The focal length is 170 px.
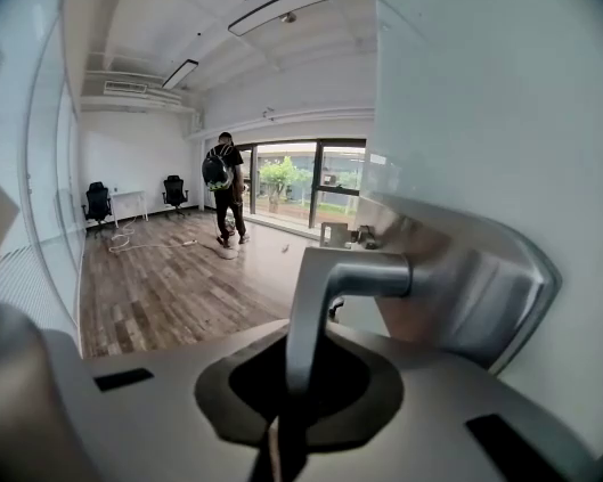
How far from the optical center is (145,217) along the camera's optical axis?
3.466 meters

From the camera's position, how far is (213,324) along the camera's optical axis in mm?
1163

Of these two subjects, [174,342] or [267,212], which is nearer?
[174,342]

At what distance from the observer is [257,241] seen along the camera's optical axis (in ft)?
9.094

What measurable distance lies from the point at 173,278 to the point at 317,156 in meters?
2.904

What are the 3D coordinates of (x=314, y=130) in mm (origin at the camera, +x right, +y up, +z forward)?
(220, 1926, 2666)

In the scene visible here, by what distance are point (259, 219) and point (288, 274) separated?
217.1 cm

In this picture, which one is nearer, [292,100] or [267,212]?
[292,100]

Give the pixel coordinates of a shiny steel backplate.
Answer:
(473, 279)

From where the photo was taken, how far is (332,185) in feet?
9.809

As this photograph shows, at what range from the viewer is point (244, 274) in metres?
1.858

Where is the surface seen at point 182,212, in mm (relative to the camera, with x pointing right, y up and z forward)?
(-3272, 771, 4148)

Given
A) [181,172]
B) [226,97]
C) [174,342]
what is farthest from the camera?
[181,172]

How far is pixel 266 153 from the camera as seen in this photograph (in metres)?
3.533

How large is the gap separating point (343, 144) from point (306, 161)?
0.810 m

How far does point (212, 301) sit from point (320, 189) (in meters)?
2.578

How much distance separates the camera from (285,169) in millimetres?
3404

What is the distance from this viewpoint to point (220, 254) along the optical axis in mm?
2213
